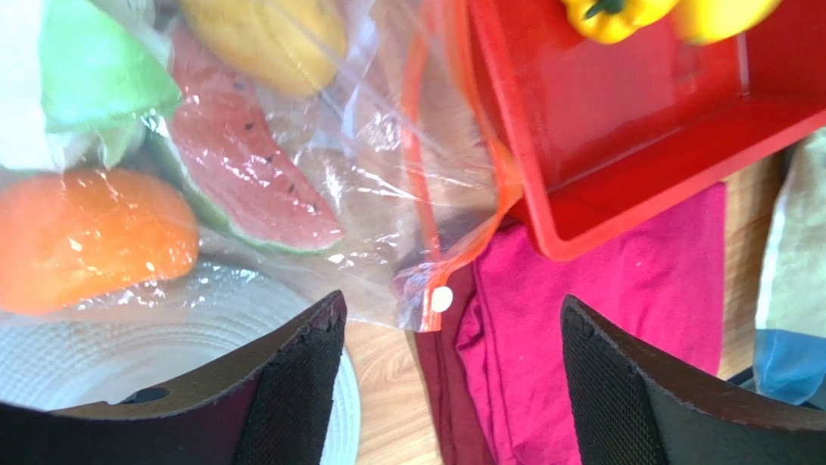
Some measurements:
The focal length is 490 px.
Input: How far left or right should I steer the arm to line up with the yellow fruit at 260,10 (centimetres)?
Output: left: 8.8
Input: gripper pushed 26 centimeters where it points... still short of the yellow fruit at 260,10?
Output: no
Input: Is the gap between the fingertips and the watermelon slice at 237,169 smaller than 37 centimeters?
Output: yes
